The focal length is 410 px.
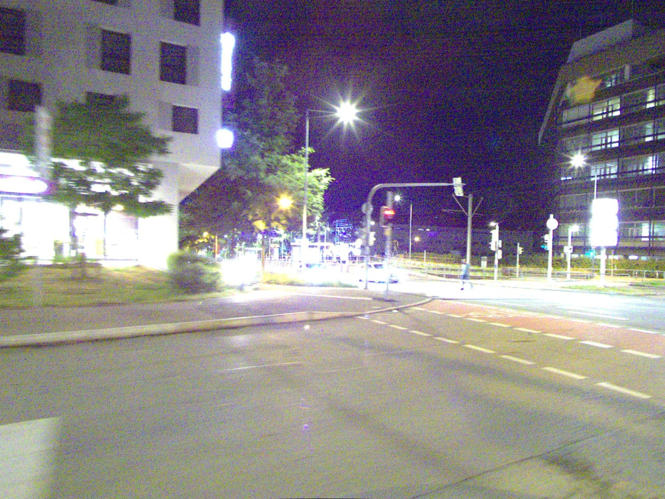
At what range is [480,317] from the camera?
9.75 metres

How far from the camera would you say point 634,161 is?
1991 inches

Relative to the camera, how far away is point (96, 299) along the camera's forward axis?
8.68 m

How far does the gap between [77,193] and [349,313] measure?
8.48 meters

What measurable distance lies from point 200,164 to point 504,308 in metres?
15.8

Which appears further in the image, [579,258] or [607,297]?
[579,258]

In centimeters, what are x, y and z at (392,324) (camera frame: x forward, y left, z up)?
(837, -121, -147)

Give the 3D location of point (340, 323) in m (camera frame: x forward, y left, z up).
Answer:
(8.41, -0.16, -1.46)

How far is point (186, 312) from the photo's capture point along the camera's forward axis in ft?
26.2

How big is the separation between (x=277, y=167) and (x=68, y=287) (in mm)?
20932

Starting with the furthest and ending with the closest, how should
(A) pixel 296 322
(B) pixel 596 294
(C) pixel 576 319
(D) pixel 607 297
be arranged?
(B) pixel 596 294 → (D) pixel 607 297 → (C) pixel 576 319 → (A) pixel 296 322

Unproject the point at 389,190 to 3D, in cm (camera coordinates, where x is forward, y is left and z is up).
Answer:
(1314, -181, 181)

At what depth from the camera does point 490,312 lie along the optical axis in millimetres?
10758

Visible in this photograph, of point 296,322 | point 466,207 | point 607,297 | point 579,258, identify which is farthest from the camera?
point 579,258

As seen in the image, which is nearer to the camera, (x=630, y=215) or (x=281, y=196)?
(x=281, y=196)

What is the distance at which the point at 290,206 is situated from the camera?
97.8ft

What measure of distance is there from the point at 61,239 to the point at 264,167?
16070 millimetres

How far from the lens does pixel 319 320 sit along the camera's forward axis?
28.7ft

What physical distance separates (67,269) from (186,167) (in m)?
9.49

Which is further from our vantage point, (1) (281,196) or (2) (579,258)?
(2) (579,258)

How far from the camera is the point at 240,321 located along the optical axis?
314 inches

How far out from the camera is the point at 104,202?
39.0ft

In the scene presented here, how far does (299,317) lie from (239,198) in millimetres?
23303
